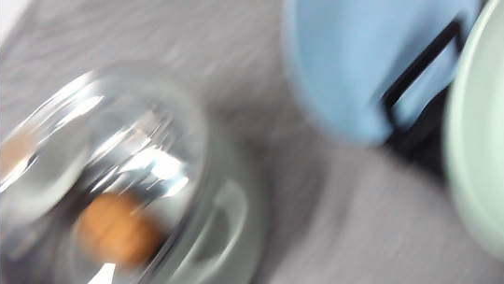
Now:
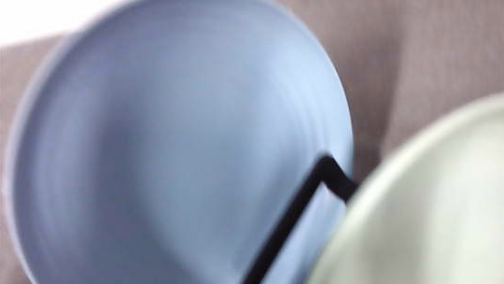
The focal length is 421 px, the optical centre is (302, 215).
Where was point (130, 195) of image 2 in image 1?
[332, 17]
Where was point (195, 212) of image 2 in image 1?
[360, 48]
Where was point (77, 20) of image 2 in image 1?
out of view
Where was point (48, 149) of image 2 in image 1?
out of view
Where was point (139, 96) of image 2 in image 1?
out of view
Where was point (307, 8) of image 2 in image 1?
out of view
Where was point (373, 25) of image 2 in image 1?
out of view
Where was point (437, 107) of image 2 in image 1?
out of view
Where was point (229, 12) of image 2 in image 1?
out of view
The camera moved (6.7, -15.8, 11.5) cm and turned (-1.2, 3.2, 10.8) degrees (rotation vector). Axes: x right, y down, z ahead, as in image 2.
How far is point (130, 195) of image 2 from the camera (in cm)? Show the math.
Match in image 1: (332, 17)
Lens distortion: small
Without the rotation = (332, 17) rotated by (1.2, -3.2, -10.8) degrees = (270, 6)
Parallax in y = 6 − 195 = -189 px
Pixels from centre = 6 − 215 = -209 px
Depth = (focal length × move down − pixels from centre × move ahead) / parallax = (421 × (-15.8) − (-209) × 11.5) / (-189) = (-6651.8 − (-2403.5)) / (-189) = -4248.3 / (-189) = 22.5 cm
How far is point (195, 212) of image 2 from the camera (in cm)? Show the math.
Match in image 1: (360, 48)
Lens distortion: small
Without the rotation = (360, 48) rotated by (1.2, -3.2, -10.8) degrees = (304, 33)
Parallax in y = 33 − 212 = -179 px
Pixels from centre = 33 − 215 = -182 px
Depth = (focal length × move down − pixels from centre × move ahead) / parallax = (421 × (-15.8) − (-182) × 11.5) / (-179) = (-6651.8 − (-2093)) / (-179) = -4558.8 / (-179) = 25.5 cm
